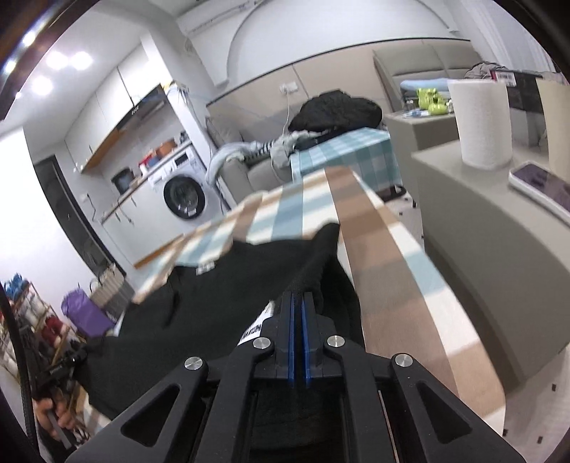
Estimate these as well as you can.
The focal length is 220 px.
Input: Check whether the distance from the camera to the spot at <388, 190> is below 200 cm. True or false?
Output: true
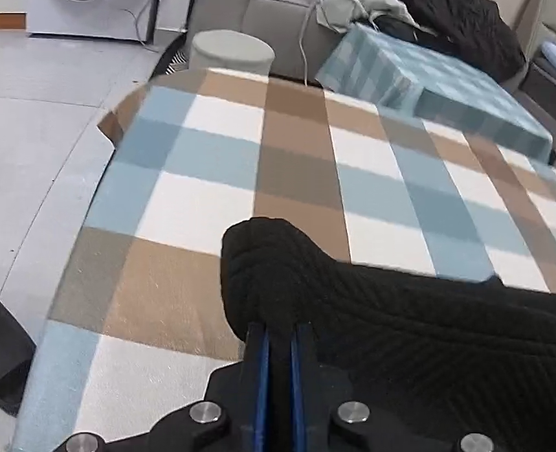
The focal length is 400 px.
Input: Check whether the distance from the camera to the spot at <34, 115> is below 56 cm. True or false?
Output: false
